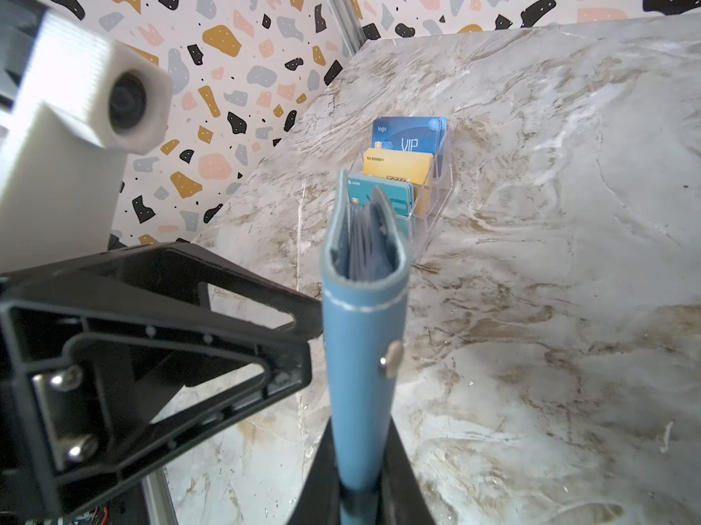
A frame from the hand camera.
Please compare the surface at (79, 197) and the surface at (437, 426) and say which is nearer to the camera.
the surface at (79, 197)
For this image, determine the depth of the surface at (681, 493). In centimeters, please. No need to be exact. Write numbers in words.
sixteen centimetres
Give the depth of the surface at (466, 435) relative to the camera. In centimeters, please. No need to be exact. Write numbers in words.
twenty-one centimetres
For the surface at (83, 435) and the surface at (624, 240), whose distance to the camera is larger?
the surface at (624, 240)
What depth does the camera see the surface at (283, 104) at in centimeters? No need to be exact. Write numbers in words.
sixty-three centimetres
